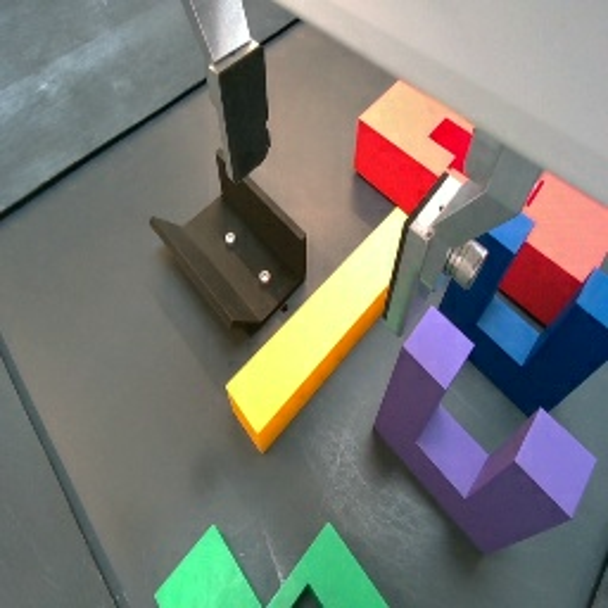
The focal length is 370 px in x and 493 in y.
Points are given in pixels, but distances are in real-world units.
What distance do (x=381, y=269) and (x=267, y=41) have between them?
1.198 feet

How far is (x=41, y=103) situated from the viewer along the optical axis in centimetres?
40.3

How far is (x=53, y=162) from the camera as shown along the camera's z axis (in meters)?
0.41

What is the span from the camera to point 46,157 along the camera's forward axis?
0.41 metres

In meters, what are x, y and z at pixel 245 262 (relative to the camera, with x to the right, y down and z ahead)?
(-0.049, -0.030, 0.357)

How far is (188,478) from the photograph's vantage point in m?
0.28

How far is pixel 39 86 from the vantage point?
401 millimetres

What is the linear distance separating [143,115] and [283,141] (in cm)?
17.6

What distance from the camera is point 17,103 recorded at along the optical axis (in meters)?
0.39

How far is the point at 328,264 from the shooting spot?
1.193 ft

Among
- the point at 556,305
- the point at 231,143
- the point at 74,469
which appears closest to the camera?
the point at 231,143

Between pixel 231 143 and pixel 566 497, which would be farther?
pixel 566 497

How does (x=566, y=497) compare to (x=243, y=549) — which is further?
(x=243, y=549)

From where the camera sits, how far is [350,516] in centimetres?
26.7

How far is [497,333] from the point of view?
0.29 m

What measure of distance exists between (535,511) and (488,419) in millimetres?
110

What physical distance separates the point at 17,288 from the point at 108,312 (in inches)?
3.79

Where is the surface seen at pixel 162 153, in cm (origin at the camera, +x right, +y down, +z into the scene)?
(-15.9, -13.3, 43.5)

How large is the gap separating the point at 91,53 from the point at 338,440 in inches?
16.70

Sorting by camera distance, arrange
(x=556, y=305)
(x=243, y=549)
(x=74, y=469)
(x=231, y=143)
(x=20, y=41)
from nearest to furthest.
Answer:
(x=231, y=143), (x=243, y=549), (x=74, y=469), (x=556, y=305), (x=20, y=41)

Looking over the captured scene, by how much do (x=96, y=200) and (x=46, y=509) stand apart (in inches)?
9.77

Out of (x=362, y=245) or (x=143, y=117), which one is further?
(x=143, y=117)

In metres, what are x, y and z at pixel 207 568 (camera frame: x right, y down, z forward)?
(-0.055, 0.123, 0.227)
